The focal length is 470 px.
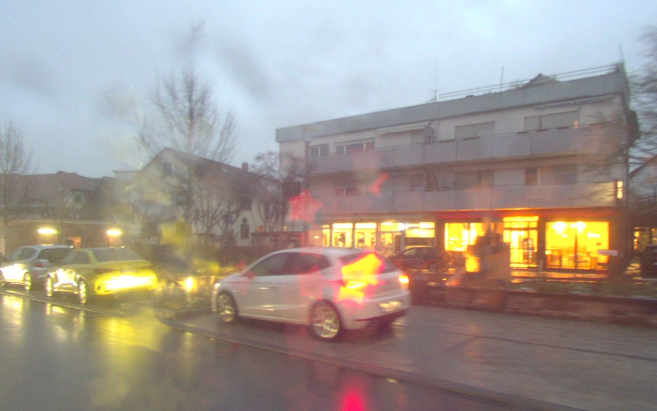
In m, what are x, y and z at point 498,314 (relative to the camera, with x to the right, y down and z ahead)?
(3.44, 2.15, 9.33)

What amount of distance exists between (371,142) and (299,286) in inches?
1020

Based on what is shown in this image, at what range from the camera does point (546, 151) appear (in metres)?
24.4

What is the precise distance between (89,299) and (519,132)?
71.9ft

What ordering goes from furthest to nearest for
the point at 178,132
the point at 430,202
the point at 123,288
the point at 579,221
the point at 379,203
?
the point at 379,203
the point at 430,202
the point at 579,221
the point at 123,288
the point at 178,132

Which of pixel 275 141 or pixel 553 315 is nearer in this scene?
pixel 553 315

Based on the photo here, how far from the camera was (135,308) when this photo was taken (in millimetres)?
10669

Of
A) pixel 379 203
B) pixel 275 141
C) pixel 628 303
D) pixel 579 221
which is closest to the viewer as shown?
pixel 628 303

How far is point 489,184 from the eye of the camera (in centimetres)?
2759

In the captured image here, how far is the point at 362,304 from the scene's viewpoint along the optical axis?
6.91 metres

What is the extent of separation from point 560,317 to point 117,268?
34.3ft

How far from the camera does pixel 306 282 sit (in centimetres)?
752

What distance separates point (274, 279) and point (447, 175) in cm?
2288

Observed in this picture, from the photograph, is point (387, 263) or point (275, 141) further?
point (275, 141)

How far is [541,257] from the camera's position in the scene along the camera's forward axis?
83.8 feet

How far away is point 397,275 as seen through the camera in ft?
25.0

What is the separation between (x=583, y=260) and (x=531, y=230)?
5900 mm

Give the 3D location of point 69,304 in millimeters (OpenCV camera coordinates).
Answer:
(-6991, 2627, 12886)

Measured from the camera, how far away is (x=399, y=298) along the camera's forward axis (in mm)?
7498

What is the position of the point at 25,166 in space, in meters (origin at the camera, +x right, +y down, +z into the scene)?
(-13.02, -1.61, 20.87)

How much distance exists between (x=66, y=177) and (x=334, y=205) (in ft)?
152

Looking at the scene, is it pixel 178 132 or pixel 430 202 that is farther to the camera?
pixel 430 202

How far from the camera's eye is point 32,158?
21.1m
